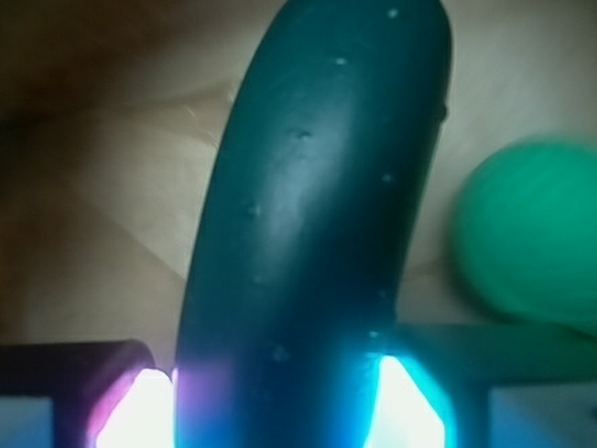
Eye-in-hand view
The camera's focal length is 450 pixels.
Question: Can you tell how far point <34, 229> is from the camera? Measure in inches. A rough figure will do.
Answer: 6 in.

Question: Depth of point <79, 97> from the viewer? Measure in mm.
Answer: 135 mm.

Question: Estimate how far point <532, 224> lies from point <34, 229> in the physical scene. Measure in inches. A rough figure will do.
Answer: 6 in.

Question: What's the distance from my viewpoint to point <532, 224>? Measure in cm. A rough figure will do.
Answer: 10 cm.

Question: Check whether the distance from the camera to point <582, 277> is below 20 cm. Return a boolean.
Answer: True

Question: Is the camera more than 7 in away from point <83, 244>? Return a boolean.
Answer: False

